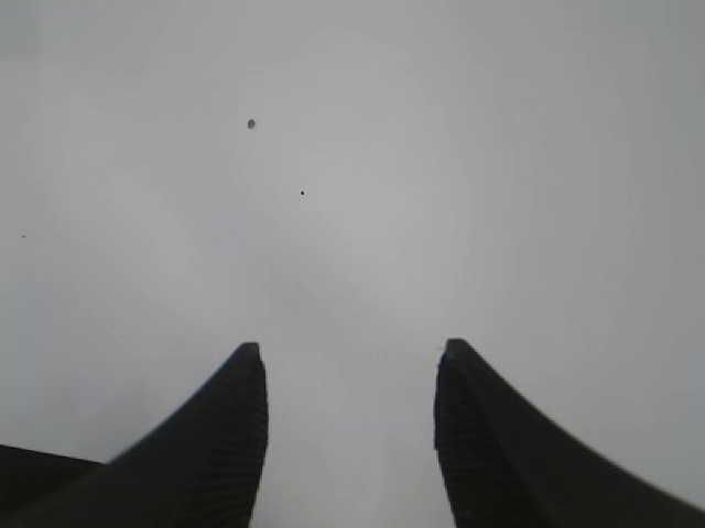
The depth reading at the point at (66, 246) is 34.4 cm.
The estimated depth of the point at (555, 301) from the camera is 39.7 cm.
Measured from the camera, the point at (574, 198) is 40.6 cm away.
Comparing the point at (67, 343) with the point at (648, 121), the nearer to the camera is the point at (67, 343).
